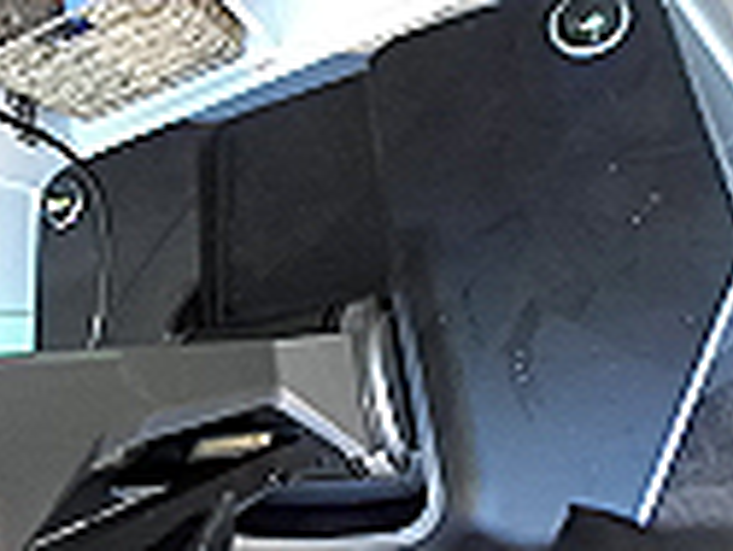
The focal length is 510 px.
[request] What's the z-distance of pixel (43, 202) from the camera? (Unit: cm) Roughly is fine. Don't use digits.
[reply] Fifty-six centimetres
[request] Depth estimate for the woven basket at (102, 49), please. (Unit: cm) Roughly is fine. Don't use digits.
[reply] Sixty-three centimetres
